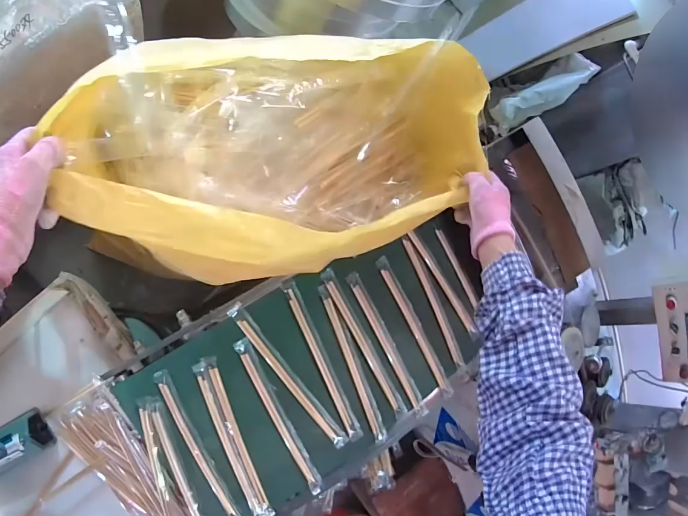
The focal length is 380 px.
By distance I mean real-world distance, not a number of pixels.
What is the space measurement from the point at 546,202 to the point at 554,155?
0.092 m

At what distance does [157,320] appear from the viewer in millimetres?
941

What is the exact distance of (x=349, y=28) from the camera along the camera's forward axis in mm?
717

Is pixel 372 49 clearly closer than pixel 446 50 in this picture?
Yes

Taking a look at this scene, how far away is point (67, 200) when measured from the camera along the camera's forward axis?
0.231m

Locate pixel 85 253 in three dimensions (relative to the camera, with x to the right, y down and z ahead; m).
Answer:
(-0.798, -0.022, 0.967)

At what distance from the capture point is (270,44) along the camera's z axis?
0.340 m

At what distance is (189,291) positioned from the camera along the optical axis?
1144 mm

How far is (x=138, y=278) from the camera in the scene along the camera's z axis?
1073 mm

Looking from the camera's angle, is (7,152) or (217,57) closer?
(7,152)

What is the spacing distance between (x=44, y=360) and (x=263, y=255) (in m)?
0.558

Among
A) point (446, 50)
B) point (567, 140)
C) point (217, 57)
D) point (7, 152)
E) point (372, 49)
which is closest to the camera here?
point (7, 152)

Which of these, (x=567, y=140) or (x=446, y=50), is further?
(x=567, y=140)

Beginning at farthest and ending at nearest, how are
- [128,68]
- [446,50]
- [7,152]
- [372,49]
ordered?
[446,50]
[372,49]
[128,68]
[7,152]

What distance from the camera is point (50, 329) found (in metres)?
0.524

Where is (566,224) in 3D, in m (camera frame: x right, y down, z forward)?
(0.430, -0.067, 0.623)

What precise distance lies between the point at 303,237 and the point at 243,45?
0.204m

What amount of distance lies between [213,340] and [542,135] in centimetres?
68.1

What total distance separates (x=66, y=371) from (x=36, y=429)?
5.30 inches

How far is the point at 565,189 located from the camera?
1.987 ft

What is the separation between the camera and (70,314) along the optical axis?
1.785 ft

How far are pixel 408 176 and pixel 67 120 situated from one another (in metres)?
0.448

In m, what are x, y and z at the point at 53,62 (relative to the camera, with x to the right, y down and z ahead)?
(-0.479, -0.356, 0.433)
